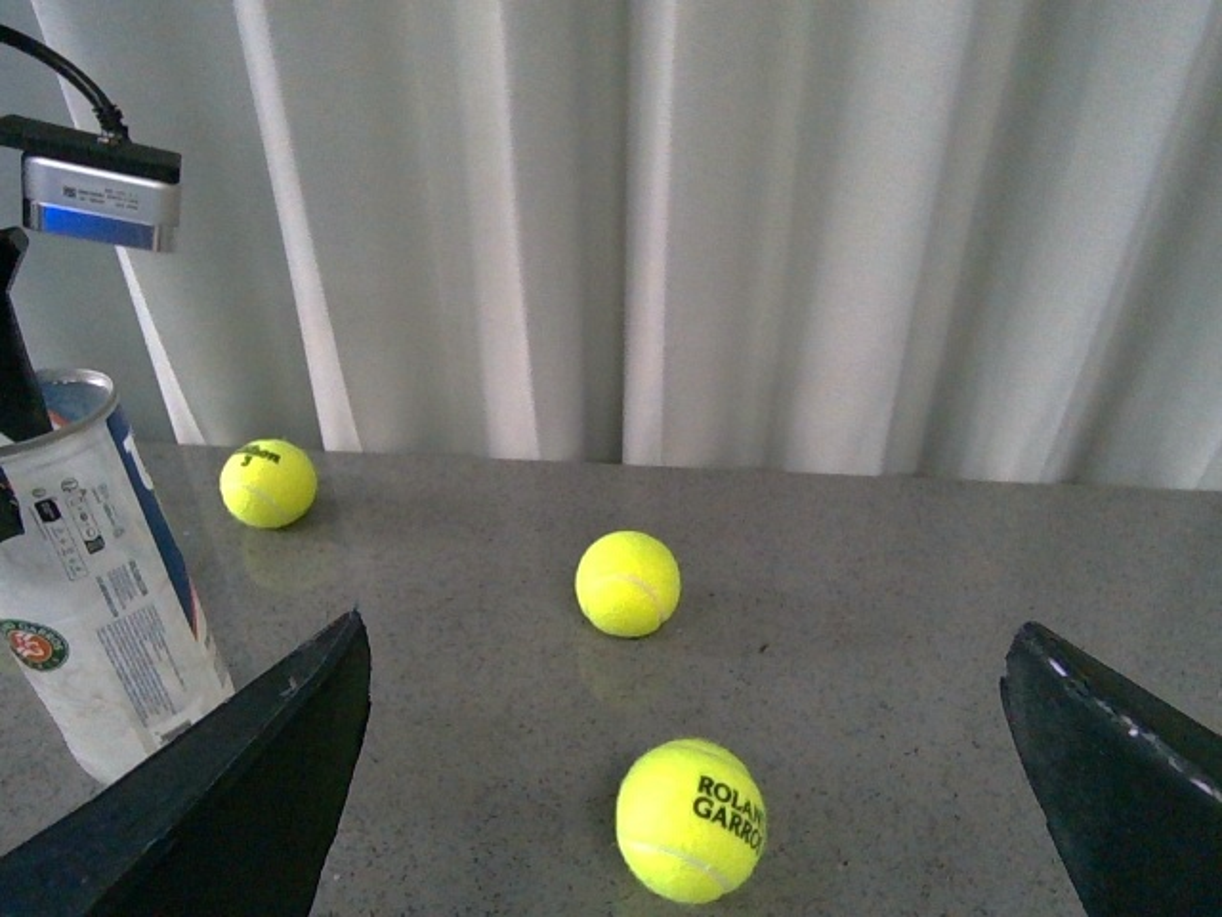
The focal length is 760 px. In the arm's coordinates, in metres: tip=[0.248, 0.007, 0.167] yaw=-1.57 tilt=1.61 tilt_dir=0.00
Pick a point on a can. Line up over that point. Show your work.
Can: at (104, 625)
Spot straight below the gripper: below the image
Gap right in the image ≈ -0.233 m
Gap up in the image ≈ 0.179 m
Image right, in the arm's axes = (cos(yaw), sin(yaw)) = (cos(-1.57), sin(-1.57)) = (0.001, -1.000)
Image up, in the arm's axes = (-sin(yaw), cos(yaw)) = (1.000, 0.001)
Move = gap right * image right + gap up * image up = -0.233 * (0.001, -1.000) + 0.179 * (1.000, 0.001) = (0.179, 0.233) m
New position = tip + move = (0.248, 0.007) + (0.179, 0.233) = (0.427, 0.240) m
Length of the move = sqrt(0.179^2 + 0.233^2) = 0.294 m
Lined up already (within 0.02 m)? 0.294 >= 0.02, so no
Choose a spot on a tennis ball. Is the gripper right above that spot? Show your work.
Tennis ball: at (690, 807)
Spot straight below the gripper: below the image
Gap right in the image ≈ 0.019 m
Gap up in the image ≈ 0.140 m
Image right, in the arm's axes = (cos(yaw), sin(yaw)) = (cos(-1.57), sin(-1.57)) = (0.001, -1.000)
Image up, in the arm's axes = (-sin(yaw), cos(yaw)) = (1.000, 0.001)
Move = gap right * image right + gap up * image up = 0.019 * (0.001, -1.000) + 0.140 * (1.000, 0.001) = (0.140, -0.019) m
New position = tip + move = (0.248, 0.007) + (0.140, -0.019) = (0.388, -0.012) m
Length of the move = sqrt(0.140^2 + (-0.019)^2) = 0.141 m
Lined up (within 0.02 m)? 0.141 >= 0.02, so no
